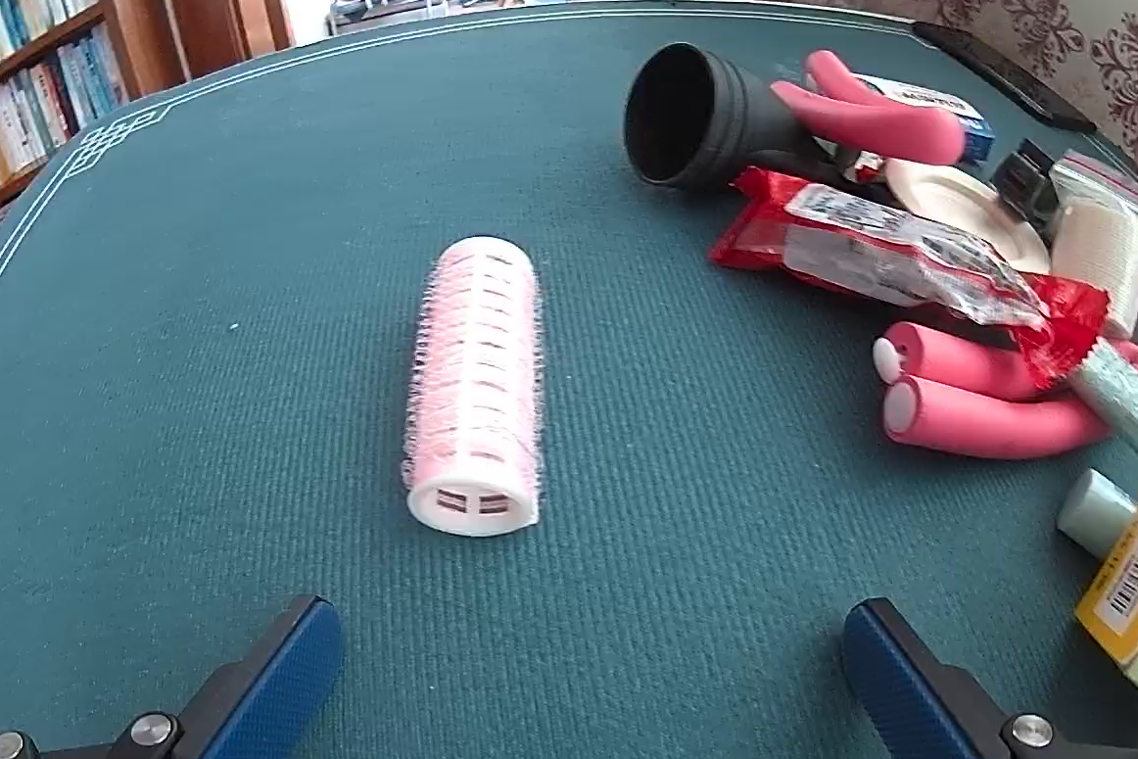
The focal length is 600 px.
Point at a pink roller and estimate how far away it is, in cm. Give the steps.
Pixel: (474, 403)
Edge pixels: (412, 385), (540, 387)
Apparent size = √((540 − 412)² + (387 − 385)²) = 128 px
Real size ≈ 2.7 cm
Distance from the camera = focal length × real size ÷ apparent size = 600 × 2.7 ÷ 128 = 12.7 cm
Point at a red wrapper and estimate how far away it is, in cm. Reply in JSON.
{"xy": [823, 234], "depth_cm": 14.7}
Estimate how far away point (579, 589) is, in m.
0.119
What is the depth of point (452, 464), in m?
0.108
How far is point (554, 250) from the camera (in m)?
0.181
